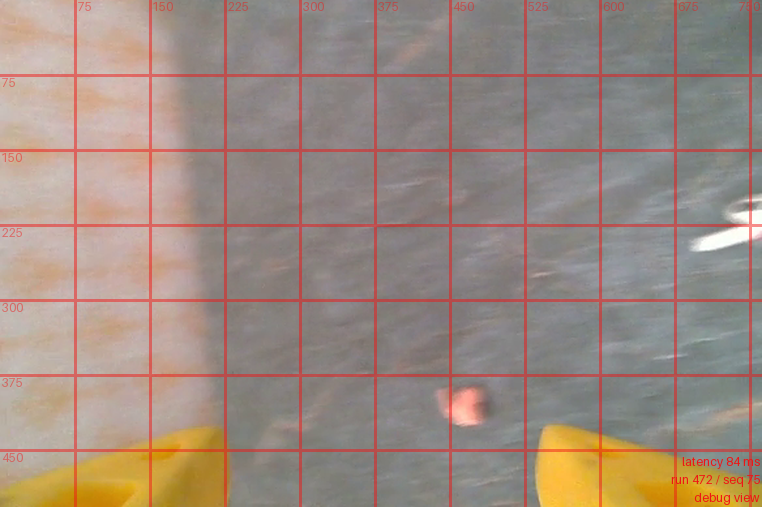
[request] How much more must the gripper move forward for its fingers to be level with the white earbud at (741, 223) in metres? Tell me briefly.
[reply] 0.117 m ahead.
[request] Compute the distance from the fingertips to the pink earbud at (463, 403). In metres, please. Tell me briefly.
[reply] Approximately 0.219 m.
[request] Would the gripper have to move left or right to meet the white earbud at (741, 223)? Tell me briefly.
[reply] Right, judging by the image.
